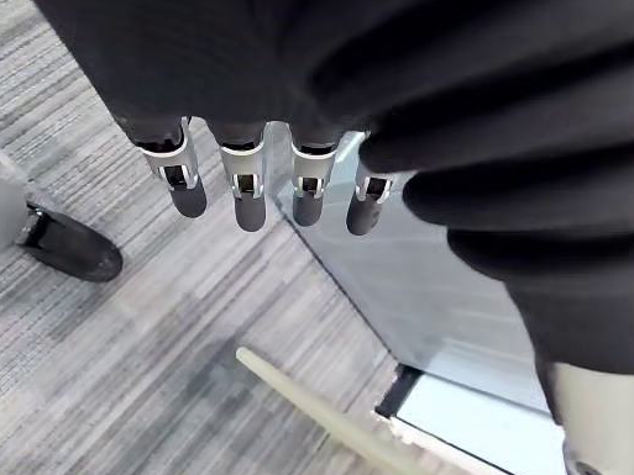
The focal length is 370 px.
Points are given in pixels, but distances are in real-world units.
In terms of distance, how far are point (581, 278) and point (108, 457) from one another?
0.693m

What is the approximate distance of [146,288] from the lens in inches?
23.30

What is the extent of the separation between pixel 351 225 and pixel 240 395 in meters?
0.567

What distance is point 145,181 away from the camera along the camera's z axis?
0.593 metres

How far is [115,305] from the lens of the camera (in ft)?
1.878

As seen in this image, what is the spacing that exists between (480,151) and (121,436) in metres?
0.680

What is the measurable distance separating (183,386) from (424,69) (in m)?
0.655

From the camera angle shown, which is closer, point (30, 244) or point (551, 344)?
point (551, 344)

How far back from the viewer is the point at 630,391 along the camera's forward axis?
9.8 centimetres

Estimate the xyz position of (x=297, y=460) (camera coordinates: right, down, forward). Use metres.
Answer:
(-0.038, 0.435, 0.696)

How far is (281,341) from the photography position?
27.27 inches

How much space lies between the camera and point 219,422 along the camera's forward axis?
631 millimetres

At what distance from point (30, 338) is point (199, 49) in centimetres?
61.8

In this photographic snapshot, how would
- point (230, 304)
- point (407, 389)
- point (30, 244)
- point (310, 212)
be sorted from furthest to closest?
point (407, 389) > point (230, 304) > point (30, 244) > point (310, 212)

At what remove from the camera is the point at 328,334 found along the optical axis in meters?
0.740

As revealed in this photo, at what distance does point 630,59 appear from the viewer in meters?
0.048

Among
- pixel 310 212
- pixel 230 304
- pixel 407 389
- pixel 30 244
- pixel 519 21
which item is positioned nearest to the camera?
pixel 519 21

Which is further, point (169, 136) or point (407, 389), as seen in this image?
point (407, 389)

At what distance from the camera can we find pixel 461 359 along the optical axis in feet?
2.285

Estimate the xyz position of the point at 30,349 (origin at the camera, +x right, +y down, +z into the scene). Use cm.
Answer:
(-40.4, 15.9, 52.3)

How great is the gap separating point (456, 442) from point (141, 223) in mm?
691

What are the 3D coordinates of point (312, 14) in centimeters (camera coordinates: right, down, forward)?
(-0.1, -3.3, 5.9)
